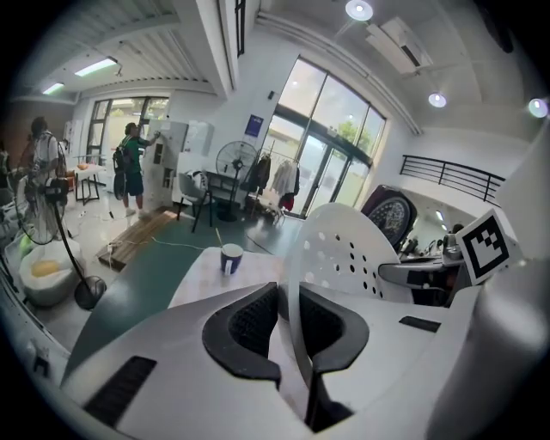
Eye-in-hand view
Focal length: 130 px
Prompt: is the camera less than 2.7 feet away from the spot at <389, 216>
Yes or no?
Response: Yes

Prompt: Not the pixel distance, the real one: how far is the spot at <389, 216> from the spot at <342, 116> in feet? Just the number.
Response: 13.6

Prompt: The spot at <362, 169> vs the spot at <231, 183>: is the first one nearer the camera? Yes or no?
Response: No

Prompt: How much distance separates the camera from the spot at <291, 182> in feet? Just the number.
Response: 9.4

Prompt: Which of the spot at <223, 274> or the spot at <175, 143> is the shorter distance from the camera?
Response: spot at <223, 274>

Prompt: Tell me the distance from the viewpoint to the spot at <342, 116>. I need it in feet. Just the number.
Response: 9.6

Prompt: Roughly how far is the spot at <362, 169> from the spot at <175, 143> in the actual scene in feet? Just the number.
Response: 16.6

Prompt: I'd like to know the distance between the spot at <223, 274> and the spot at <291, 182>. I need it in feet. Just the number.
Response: 8.8

